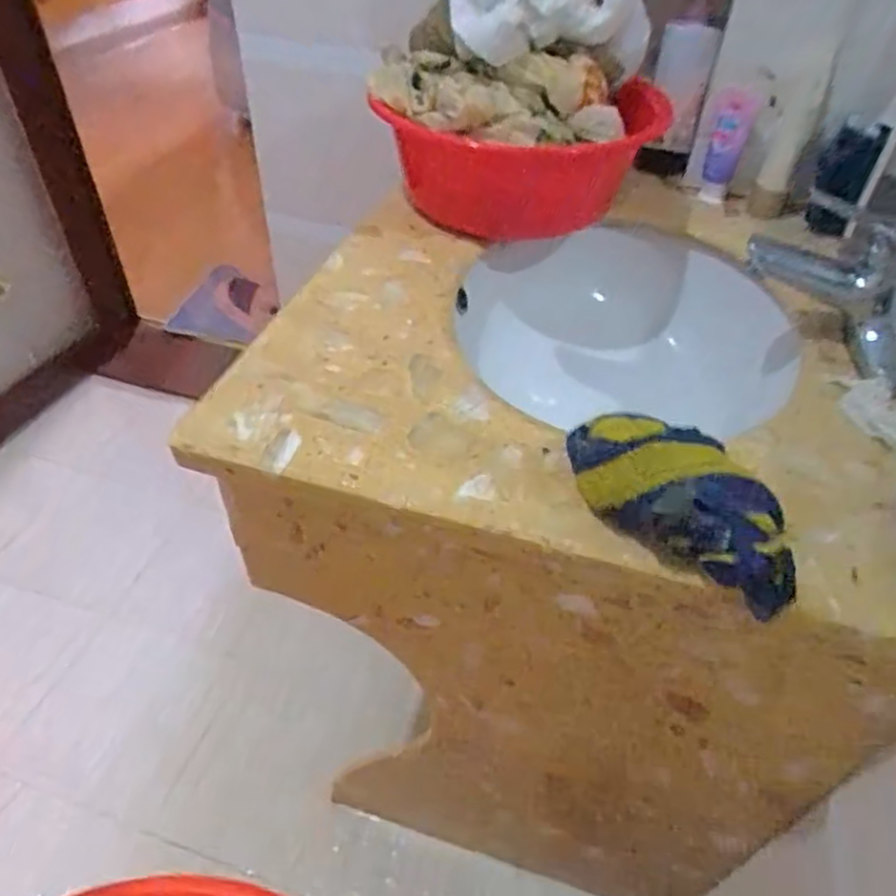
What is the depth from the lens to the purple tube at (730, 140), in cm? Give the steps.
Opposite edges: (743, 90), (704, 201)
Actual size across the view ≈ 14.6 cm
Apparent size = √((743 − 704)² + (201 − 90)²) = 118 px
Focal length ≈ 680 px
Distance = focal length × actual size / apparent size = 680 × 14.6 / 118 = 84.1 cm
